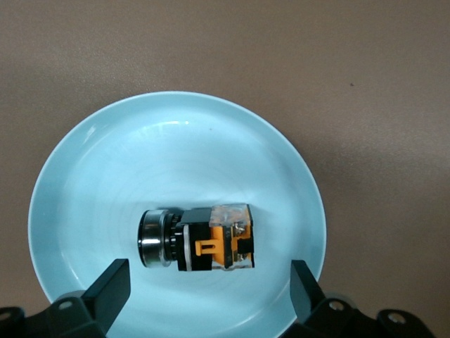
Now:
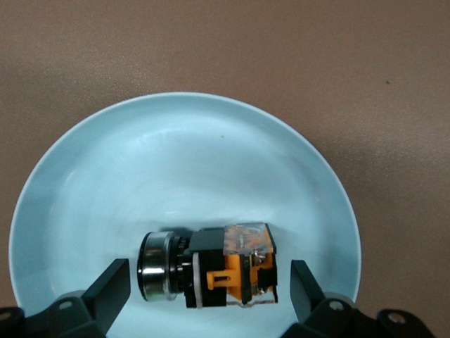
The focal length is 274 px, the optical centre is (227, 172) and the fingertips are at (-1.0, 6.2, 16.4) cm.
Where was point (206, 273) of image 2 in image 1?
[195, 242]
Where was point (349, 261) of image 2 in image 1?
[315, 237]
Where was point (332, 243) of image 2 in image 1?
[301, 220]
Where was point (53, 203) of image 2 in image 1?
[64, 188]
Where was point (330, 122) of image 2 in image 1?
[303, 118]
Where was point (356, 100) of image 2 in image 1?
[325, 99]
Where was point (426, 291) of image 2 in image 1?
[385, 264]
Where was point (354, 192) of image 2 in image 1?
[323, 178]
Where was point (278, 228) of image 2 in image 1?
[257, 208]
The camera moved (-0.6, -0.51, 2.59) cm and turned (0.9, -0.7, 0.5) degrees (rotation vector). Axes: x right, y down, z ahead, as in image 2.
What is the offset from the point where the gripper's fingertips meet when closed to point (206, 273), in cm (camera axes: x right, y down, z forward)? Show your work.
Same point in image 1: (195, 242)
Lens distortion: small
Without the rotation = (195, 242) rotated by (-0.9, 0.7, -0.5) degrees = (199, 247)
Disparity in y = 247 - 273 = -26 px
Pixels from centre = 247 - 172 = 75 px
Depth = (focal length * move down - pixels from centre * move ahead) / disparity = (274 * (-0.51) - 75 * 2.59) / (-26) = (-139.74 - 194.25) / (-26) = -333.99 / (-26) = 12.8 cm
Right of the camera = (x - centre x) * depth / focal length = (206 - 227) * 12.8 / 274 = -1.0 cm
Down from the camera = (y - centre y) * depth / focal length = (273 - 172) * 12.8 / 274 = 4.7 cm
Offset = (right, down, depth) - fingertips = (-1.0, 4.7, 12.8) - (-1.0, 6.2, 16.4) = (0.0, -1.5, -3.6) cm
Between the fingers? maybe
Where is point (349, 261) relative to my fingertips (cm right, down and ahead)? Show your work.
Same point in image 1: (315, 237)
Lens distortion: small
Without the rotation = (315, 237) rotated by (-0.9, 0.7, -0.5) degrees = (320, 241)
Disparity in x = 320 - 349 = -29 px
Pixels from centre = 320 - 227 = 93 px
Depth = (focal length * move right - pixels from centre * move ahead) / disparity = (274 * (-0.6) - 93 * 2.59) / (-29) = (-164.4 - 240.87) / (-29) = -405.27 / (-29) = 14.0 cm
Right of the camera = (x - centre x) * depth / focal length = (349 - 227) * 14.0 / 274 = 6.2 cm
Down from the camera = (y - centre y) * depth / focal length = (261 - 172) * 14.0 / 274 = 4.5 cm
Offset = (right, down, depth) - fingertips = (6.2, 4.5, 14.0) - (-1.0, 6.2, 16.4) = (7.2, -1.7, -2.4) cm
Between the fingers? no
